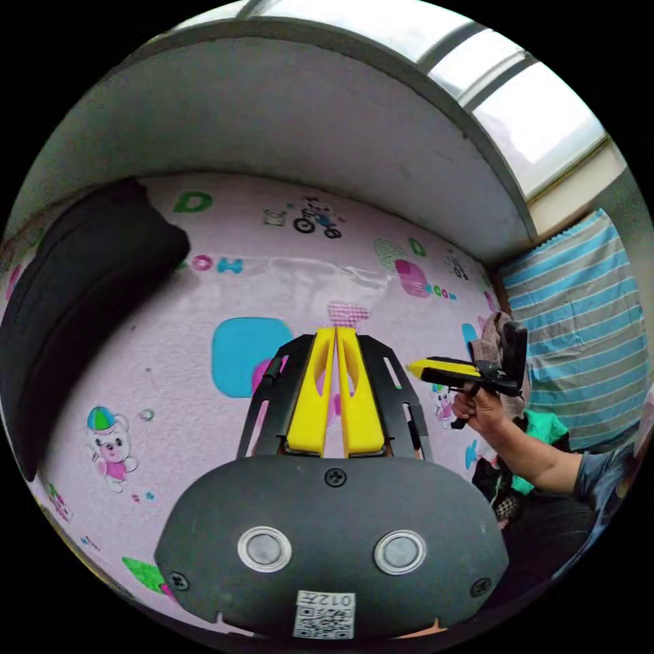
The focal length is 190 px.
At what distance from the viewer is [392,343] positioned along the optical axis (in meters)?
0.371

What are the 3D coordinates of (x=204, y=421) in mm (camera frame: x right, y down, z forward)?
(-163, 116, 204)

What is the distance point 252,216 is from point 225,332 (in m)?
0.252

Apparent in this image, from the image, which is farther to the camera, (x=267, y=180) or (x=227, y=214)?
(x=267, y=180)

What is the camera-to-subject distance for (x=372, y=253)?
0.439 metres

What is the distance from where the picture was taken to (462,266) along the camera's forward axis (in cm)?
69.7

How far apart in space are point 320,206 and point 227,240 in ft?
0.841

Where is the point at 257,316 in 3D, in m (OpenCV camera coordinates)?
(-0.109, -0.025, 0.280)

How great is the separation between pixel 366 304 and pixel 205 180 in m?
0.492

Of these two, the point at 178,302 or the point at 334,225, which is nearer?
the point at 178,302

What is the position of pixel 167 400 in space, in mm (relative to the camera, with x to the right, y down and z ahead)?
(-212, 90, 190)

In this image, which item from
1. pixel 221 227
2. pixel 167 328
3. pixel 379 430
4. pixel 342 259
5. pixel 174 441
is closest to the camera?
pixel 379 430

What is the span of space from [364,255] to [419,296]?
0.590 ft

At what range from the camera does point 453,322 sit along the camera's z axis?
1.649ft

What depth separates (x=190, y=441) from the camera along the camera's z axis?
18.6 cm

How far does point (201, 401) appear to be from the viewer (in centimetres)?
21.1

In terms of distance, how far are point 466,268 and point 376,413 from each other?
3.114 feet

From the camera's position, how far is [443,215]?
0.566 meters

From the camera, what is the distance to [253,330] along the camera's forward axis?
27.2 centimetres

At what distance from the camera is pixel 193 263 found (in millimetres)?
260

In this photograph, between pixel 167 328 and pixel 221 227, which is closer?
pixel 167 328

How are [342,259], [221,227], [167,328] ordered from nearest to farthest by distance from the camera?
1. [167,328]
2. [221,227]
3. [342,259]

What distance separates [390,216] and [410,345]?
45.1 centimetres
